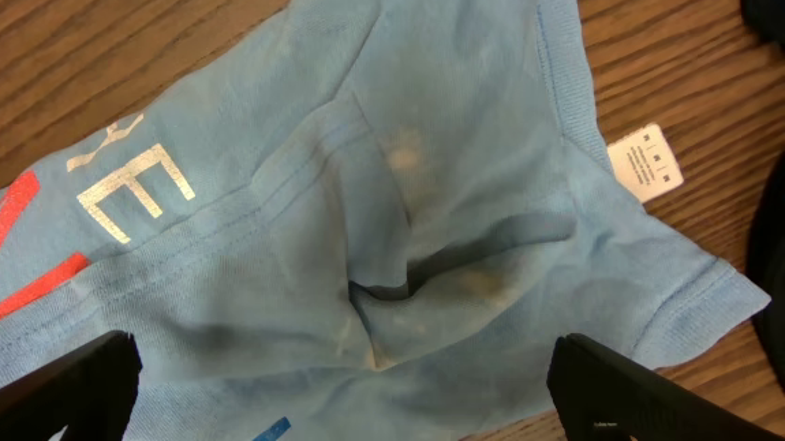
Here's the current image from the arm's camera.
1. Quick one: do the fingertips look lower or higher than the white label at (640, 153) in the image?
Lower
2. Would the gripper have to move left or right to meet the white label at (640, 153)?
Right
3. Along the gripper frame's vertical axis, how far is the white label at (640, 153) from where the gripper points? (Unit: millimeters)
15 mm up
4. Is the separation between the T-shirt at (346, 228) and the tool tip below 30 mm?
No
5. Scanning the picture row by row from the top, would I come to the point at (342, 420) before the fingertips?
No
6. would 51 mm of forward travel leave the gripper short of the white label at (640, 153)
Yes
